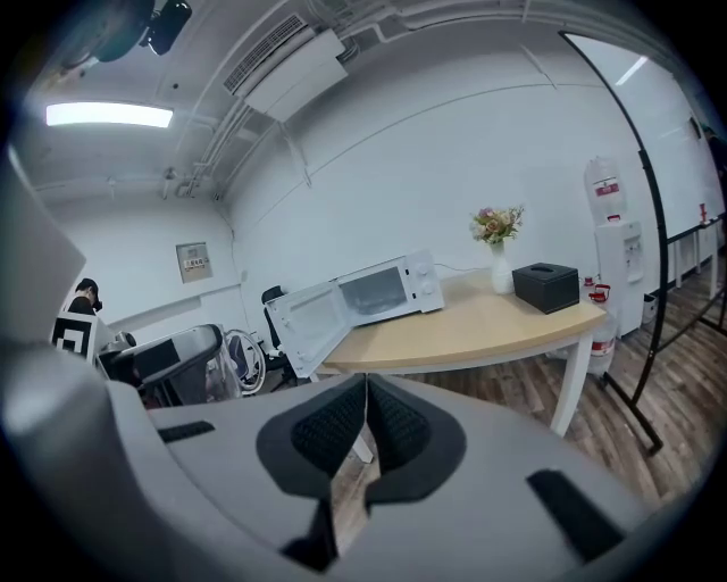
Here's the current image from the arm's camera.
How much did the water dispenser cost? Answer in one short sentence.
I can't tell its price from the photo.
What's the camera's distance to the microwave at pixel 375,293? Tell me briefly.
Looks like 81.4 cm.
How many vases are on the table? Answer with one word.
One
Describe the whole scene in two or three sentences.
A gripper with dark fingertips points toward a light wooden table in a white-walled room. On the table are a white microwave with its door open, a white vase of flowers and a black box. A water dispenser and a whiteboard stand to the right, and there is some equipment and a person partly visible on the left.
